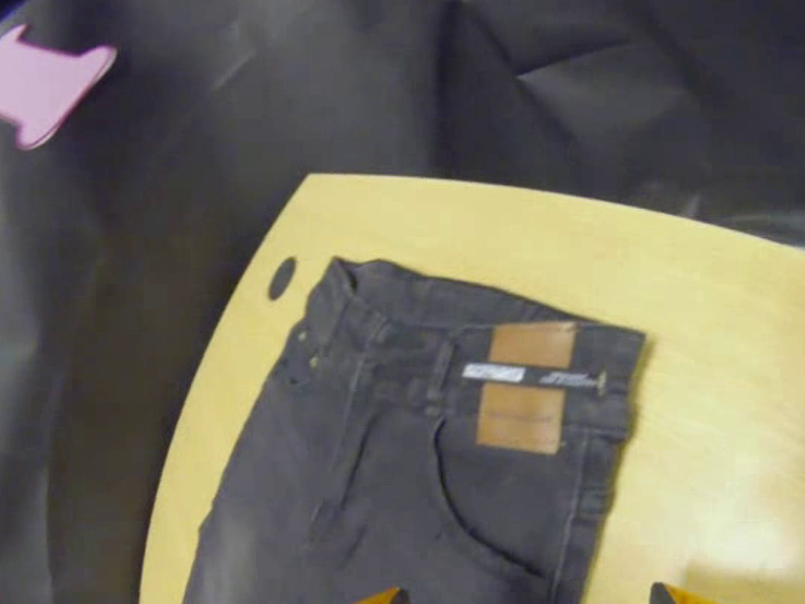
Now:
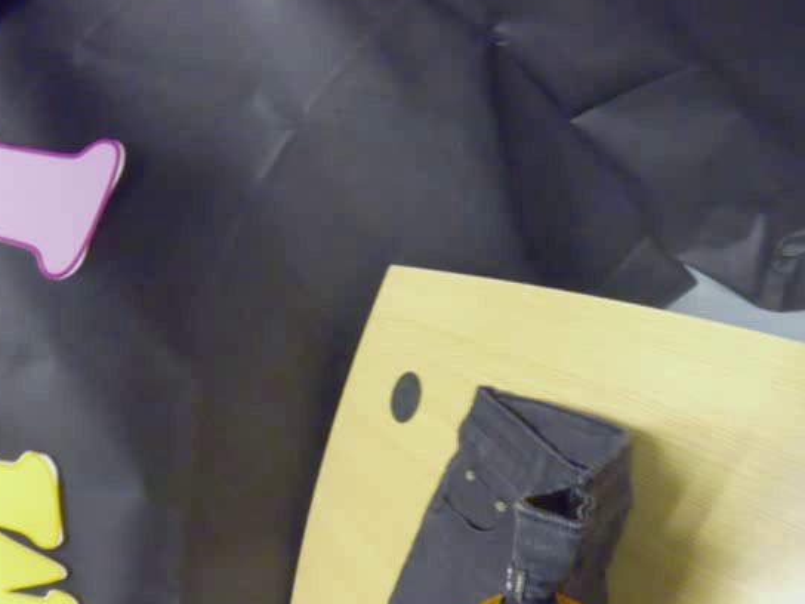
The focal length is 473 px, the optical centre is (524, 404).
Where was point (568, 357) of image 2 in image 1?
[409, 230]
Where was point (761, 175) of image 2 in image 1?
[699, 153]
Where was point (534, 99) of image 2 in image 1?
[486, 53]
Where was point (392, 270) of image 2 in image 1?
[310, 177]
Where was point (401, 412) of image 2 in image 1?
[274, 292]
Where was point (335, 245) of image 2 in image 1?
[263, 150]
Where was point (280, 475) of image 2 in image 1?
[165, 358]
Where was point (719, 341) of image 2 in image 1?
[532, 203]
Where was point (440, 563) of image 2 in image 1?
[261, 427]
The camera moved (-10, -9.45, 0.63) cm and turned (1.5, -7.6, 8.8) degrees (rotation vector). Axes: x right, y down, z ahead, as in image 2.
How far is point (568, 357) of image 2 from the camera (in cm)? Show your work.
In image 1: (409, 230)
Lens distortion: too large to triangulate
Depth by eye ≈ 35.2 cm
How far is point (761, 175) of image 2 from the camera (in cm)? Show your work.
In image 1: (699, 153)
Lens distortion: too large to triangulate
Depth by eye ≈ 73.2 cm
